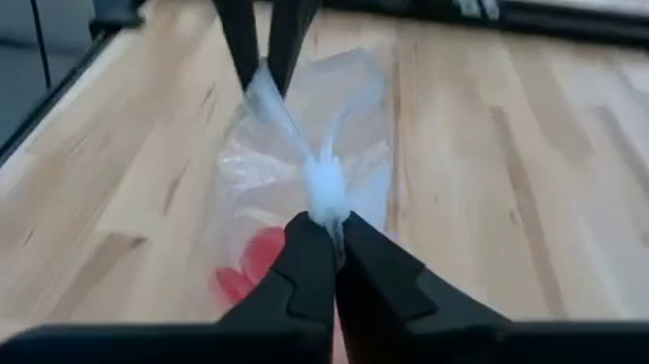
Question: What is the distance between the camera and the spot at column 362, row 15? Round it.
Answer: ~0.58 m

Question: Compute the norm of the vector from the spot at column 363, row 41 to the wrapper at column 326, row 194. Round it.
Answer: ~0.46 m

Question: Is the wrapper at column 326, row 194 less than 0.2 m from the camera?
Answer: Yes

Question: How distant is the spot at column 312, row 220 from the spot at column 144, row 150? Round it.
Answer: ~0.30 m

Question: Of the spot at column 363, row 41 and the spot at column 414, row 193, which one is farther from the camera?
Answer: The spot at column 363, row 41

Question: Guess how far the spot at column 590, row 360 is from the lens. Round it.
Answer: ~0.04 m

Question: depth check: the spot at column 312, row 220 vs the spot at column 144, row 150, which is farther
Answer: The spot at column 144, row 150

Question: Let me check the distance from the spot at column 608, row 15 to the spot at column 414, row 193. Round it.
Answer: ~0.46 m

